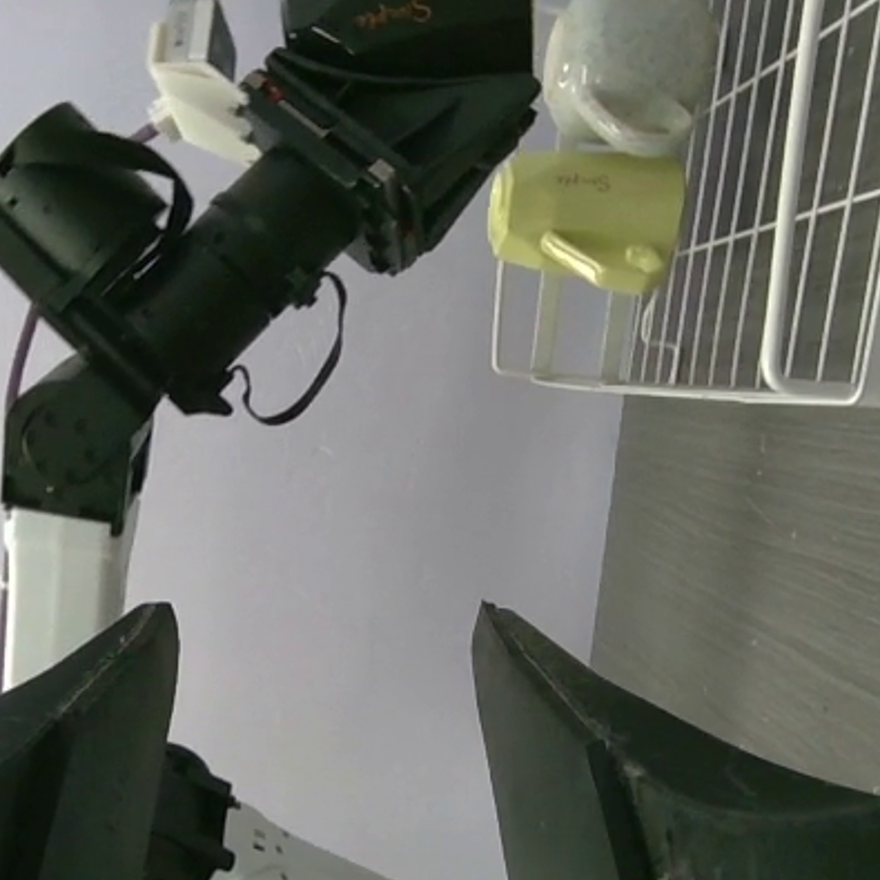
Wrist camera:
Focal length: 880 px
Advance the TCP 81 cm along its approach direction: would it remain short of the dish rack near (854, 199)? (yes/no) no
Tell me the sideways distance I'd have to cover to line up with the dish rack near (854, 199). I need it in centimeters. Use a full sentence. The side-to-side move that centers the gripper on the dish rack near (854, 199) is 26.6 cm to the right.
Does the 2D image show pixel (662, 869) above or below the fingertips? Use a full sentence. Pixel (662, 869) appears below the fingertips in the 2D image.
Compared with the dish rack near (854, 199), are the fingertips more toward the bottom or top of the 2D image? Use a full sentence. The fingertips are closer to the bottom edge than the dish rack near (854, 199).
